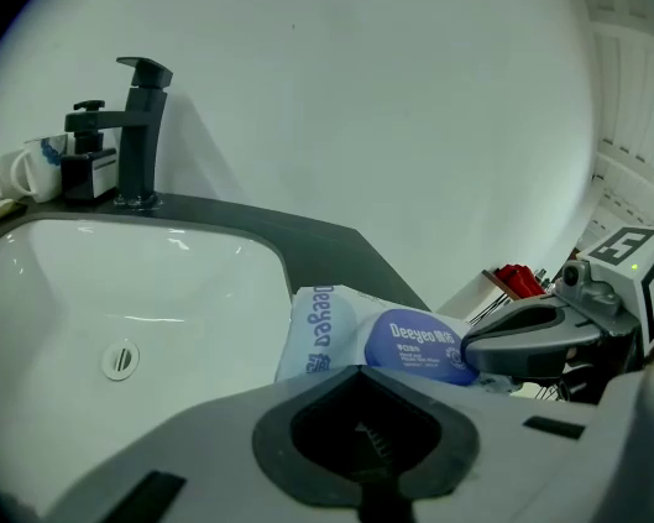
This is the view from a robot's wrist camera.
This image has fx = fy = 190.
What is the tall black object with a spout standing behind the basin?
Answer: A faucet
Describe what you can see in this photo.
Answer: A white basin with a dark rim sits on the left, with a black faucet, a dark soap dispenser and a white mug behind it. A white and blue package lies at the front near a grey gripper, and there are a red item and other things on the right. The wall behind is plain and pale.
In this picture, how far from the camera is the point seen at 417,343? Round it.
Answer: about 0.12 meters
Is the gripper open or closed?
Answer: It looks open
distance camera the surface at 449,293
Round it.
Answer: about 0.79 meters
